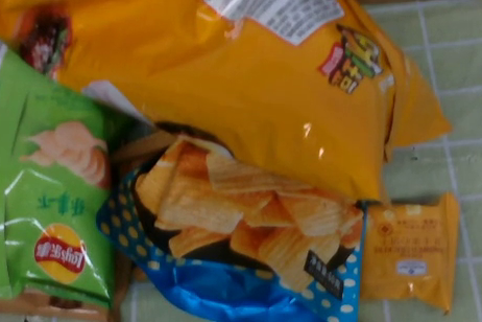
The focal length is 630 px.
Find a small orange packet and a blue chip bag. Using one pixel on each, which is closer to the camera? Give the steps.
Small orange packet: pixel (411, 245), depth ≈ 33.0 cm
Blue chip bag: pixel (248, 248), depth ≈ 28.7 cm
Comparison: 28.7 < 33.0
Closer: blue chip bag
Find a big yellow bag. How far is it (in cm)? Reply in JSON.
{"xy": [276, 70], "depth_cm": 25.4}
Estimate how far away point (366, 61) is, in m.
0.26
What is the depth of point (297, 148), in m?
0.24
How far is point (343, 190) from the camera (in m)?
0.24
